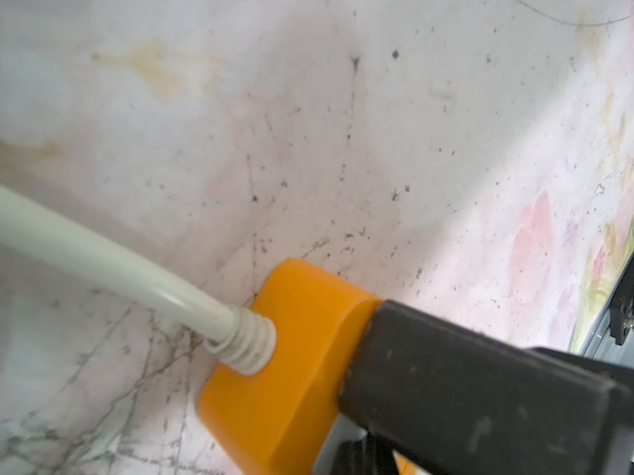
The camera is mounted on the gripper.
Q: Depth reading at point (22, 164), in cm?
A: 7.4 centimeters.
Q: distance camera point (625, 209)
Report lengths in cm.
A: 31.1 centimeters.
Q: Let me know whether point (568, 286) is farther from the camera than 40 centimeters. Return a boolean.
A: False
